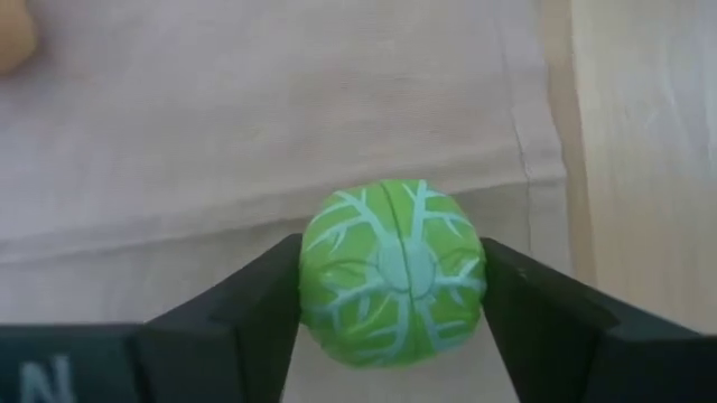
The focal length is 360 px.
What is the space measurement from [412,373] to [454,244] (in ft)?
0.17

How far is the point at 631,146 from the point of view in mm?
126

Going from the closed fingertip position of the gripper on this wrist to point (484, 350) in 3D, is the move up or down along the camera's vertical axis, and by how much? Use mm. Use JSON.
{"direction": "down", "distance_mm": 30}

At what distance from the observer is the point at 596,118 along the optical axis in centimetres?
12.5

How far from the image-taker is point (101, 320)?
0.11 metres

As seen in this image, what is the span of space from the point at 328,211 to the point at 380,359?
3.8 centimetres

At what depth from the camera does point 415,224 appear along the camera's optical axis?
0.09 meters

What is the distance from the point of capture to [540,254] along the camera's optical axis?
120mm

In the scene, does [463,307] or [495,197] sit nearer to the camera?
[463,307]

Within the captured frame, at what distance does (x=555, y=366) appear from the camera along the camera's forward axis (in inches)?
2.78

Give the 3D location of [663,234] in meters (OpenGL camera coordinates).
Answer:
(0.106, -0.012, -0.125)

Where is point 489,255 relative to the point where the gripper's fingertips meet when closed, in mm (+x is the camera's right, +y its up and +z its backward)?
(24, 4, 14)

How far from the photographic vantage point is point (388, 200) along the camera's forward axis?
91mm

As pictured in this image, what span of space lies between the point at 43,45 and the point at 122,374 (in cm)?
12.5

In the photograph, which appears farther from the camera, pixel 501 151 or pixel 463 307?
pixel 501 151

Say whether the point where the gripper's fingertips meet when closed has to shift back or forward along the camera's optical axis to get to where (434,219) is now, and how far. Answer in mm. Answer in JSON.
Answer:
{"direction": "back", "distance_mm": 21}

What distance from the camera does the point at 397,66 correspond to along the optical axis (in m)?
0.12

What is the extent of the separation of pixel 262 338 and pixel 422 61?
0.317ft

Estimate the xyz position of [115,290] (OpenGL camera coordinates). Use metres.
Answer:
(-0.074, -0.028, -0.110)

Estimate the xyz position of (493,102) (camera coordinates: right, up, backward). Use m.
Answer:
(0.045, 0.032, -0.121)

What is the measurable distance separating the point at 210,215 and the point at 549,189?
0.11 metres

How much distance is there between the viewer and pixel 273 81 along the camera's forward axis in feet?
0.38

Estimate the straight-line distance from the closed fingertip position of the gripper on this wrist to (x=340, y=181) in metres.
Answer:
0.03

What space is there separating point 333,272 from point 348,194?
2.3 cm

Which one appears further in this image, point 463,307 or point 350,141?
point 350,141
